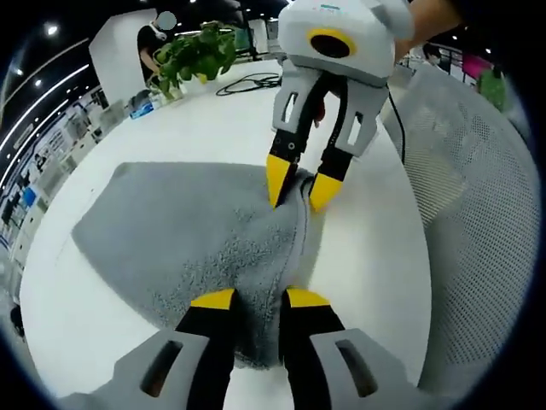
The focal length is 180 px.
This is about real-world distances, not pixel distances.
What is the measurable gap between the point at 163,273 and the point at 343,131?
7.27 inches

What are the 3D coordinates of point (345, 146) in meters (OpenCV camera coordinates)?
(0.059, -0.046, 0.121)

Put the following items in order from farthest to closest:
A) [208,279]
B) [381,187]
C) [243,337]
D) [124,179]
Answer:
[124,179], [381,187], [208,279], [243,337]

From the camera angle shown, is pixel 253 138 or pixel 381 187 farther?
pixel 253 138

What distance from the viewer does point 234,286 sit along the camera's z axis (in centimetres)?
11.9

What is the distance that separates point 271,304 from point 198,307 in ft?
0.159

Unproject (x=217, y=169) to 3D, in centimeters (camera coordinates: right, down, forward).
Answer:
(-5.7, -4.4, 20.2)

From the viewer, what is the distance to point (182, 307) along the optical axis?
0.358 feet

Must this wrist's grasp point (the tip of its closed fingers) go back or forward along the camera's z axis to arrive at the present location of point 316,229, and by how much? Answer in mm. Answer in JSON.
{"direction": "forward", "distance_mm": 30}

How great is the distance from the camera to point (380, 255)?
0.127m

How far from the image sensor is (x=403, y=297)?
10.0 cm

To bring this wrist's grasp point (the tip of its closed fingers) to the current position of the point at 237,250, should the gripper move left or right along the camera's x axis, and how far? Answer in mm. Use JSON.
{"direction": "left", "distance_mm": 20}

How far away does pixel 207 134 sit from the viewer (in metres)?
0.303

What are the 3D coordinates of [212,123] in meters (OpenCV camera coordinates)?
(-0.114, -0.175, 0.336)

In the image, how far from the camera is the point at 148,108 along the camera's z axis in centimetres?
60.3

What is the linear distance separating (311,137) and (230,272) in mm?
217

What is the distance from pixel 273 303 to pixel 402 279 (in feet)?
0.352

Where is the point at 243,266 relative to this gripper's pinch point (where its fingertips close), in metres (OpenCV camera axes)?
(-0.015, -0.007, 0.003)

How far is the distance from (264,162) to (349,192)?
0.109 m

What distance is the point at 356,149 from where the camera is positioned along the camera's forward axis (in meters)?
0.120

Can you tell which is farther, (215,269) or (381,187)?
(381,187)

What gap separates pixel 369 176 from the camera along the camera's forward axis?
0.188 m

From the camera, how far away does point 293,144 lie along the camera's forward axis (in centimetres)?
13.8

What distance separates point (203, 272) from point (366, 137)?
0.529 feet

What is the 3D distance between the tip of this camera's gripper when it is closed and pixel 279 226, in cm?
4.2

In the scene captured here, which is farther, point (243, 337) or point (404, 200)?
point (404, 200)

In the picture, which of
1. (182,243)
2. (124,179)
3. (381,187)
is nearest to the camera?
(182,243)
